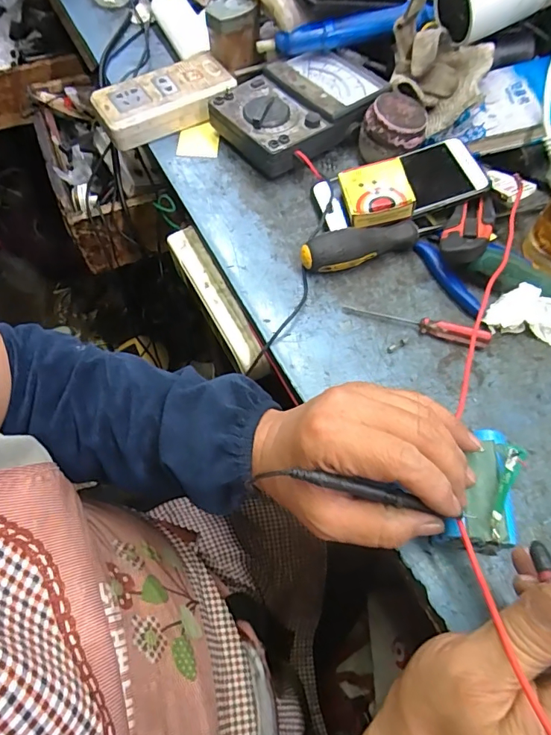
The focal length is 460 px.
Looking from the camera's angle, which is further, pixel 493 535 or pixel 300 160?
pixel 300 160

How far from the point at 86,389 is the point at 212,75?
0.390 meters

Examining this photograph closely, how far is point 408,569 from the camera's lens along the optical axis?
0.310 m

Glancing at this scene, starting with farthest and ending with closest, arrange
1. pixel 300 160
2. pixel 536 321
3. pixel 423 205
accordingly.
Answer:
pixel 300 160 → pixel 423 205 → pixel 536 321

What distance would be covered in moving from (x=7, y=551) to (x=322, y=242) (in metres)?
0.312

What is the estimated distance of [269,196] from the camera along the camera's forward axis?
0.469 meters

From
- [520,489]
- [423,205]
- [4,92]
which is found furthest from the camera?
[4,92]

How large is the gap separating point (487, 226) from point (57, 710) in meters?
0.431

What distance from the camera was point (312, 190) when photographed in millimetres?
467

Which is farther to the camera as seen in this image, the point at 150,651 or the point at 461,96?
the point at 461,96

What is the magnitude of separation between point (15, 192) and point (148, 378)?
1540 millimetres

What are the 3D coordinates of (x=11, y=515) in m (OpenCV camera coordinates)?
(-0.128, 0.071, 0.225)

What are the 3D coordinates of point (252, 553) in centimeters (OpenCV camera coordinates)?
(-2.8, 22.0, 55.4)

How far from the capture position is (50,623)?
8.58 inches

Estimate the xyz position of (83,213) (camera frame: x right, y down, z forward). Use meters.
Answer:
(-0.239, -0.192, 0.574)

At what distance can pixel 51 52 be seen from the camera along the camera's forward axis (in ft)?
2.581

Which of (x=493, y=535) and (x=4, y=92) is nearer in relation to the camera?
(x=493, y=535)

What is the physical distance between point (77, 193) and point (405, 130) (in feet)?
1.362

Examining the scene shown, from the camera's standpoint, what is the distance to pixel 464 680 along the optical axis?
0.217 meters

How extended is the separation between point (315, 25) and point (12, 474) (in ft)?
1.728

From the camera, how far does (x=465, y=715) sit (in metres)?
0.213

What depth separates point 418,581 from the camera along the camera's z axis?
0.305 meters

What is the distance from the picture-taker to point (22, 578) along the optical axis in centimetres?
21.7
